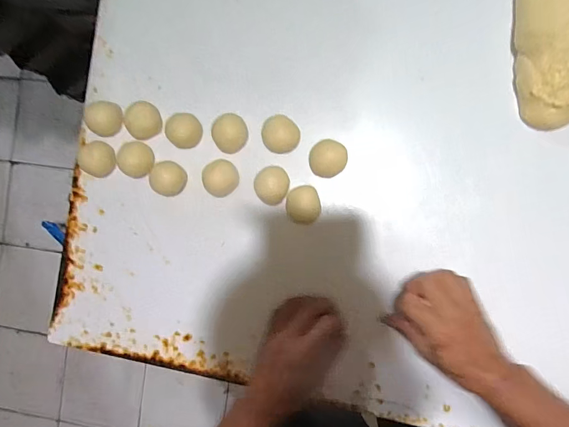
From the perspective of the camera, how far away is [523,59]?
432 mm

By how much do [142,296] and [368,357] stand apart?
0.30 metres

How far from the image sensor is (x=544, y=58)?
41.4cm

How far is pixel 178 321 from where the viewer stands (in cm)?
50.2

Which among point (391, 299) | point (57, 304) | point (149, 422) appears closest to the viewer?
point (391, 299)

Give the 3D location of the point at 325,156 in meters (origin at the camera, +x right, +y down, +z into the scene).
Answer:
(0.049, -0.069, 0.461)

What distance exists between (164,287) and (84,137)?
223mm

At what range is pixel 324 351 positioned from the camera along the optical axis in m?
0.45

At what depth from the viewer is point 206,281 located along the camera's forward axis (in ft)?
1.64

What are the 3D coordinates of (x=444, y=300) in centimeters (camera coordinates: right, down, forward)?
(17.7, 9.6, 42.3)

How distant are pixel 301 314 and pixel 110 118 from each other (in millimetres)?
349

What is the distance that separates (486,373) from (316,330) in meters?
0.18

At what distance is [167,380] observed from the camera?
132.1 centimetres

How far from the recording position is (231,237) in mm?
496

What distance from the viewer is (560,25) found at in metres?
0.40

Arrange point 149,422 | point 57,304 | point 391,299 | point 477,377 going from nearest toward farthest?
point 477,377 → point 391,299 → point 57,304 → point 149,422

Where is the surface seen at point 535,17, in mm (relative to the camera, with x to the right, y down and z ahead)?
(272, -212, 414)

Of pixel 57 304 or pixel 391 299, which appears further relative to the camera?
pixel 57 304

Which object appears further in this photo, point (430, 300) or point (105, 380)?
point (105, 380)

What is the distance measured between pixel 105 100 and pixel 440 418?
0.58m

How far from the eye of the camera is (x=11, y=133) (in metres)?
1.33

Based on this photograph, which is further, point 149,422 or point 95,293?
point 149,422

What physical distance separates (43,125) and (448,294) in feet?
4.97
